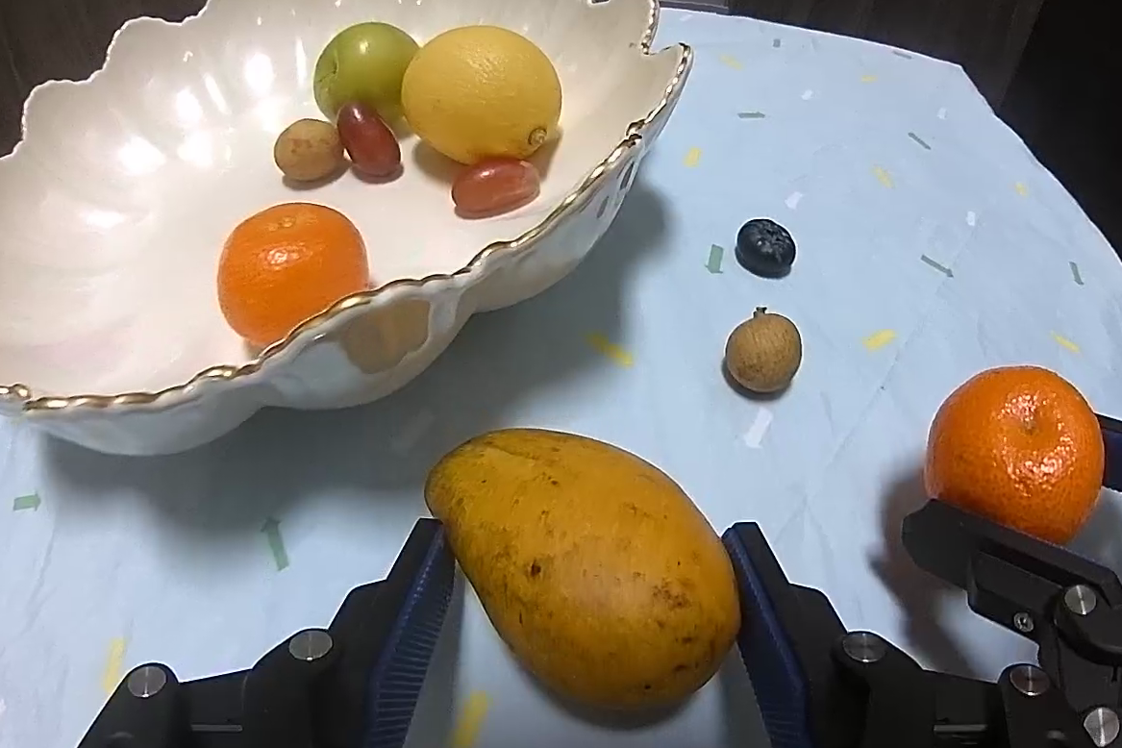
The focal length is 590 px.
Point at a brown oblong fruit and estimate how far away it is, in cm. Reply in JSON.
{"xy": [606, 581], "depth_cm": 9.0}
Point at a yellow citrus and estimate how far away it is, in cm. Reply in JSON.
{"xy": [478, 90], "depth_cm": 17.8}
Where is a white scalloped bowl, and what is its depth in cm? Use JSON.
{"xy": [189, 156], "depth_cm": 21.9}
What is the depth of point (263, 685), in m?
0.065
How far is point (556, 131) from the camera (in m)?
0.206
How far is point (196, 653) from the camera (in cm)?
11.3
